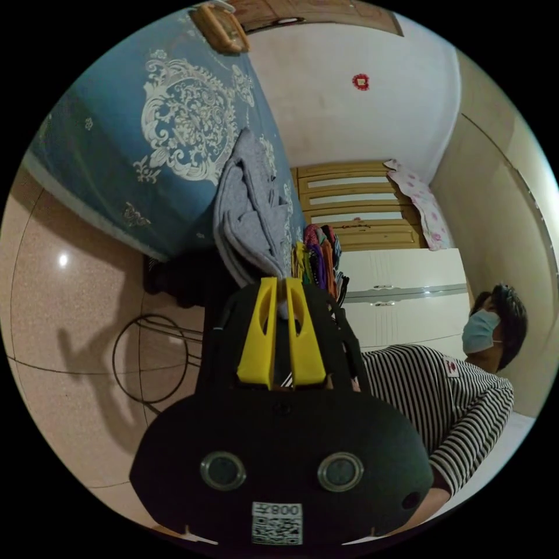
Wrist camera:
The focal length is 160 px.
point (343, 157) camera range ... 259 centimeters
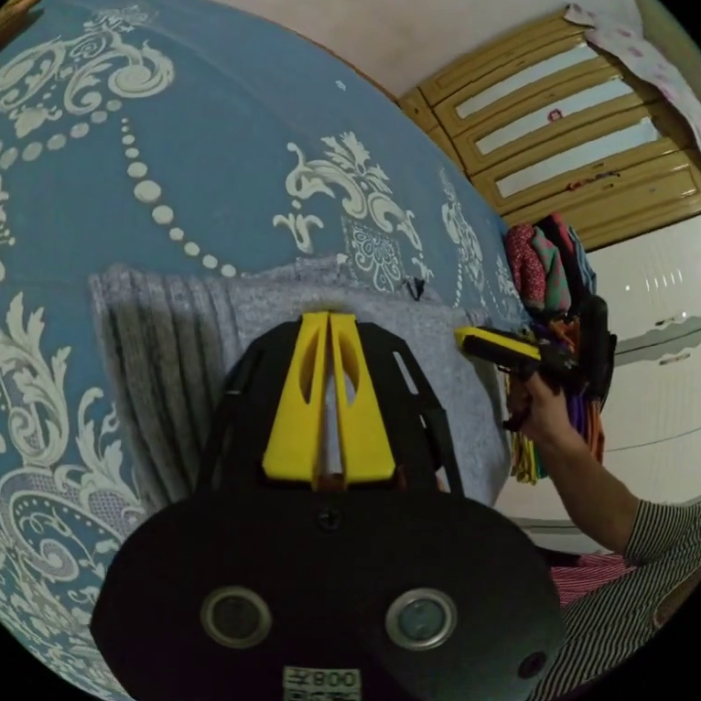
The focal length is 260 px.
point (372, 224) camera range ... 34 centimeters
